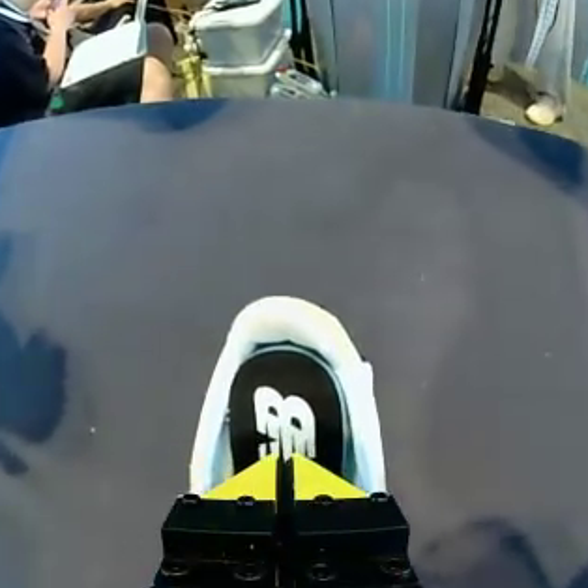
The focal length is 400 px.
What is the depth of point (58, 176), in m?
0.421
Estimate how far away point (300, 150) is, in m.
0.377
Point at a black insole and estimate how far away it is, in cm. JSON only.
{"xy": [283, 399], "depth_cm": 18.7}
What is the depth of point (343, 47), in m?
0.634
